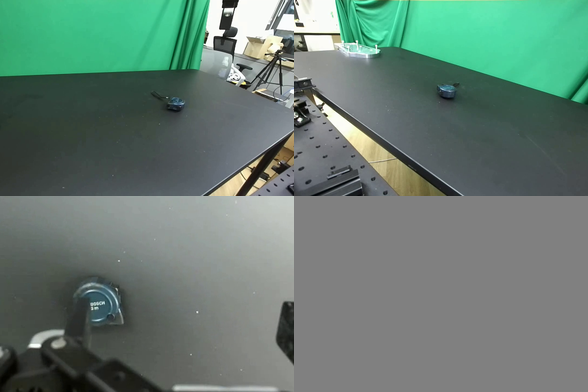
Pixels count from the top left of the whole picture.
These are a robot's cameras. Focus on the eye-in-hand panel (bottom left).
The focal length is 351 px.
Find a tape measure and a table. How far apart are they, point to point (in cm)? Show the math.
Tape measure: at (104, 304), depth ≈ 42.7 cm
Table: at (196, 218), depth ≈ 43.4 cm
Offset across the image ≈ 15.6 cm
Depth offset = 43.4 - 42.7 = 0.7 cm
Distance = √(offset across the image² + depth offset²) = √(15.6² + 0.7²) = 15.6 cm
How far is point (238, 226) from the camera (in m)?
0.433
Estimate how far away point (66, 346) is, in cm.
11.3
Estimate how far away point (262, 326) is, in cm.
45.7
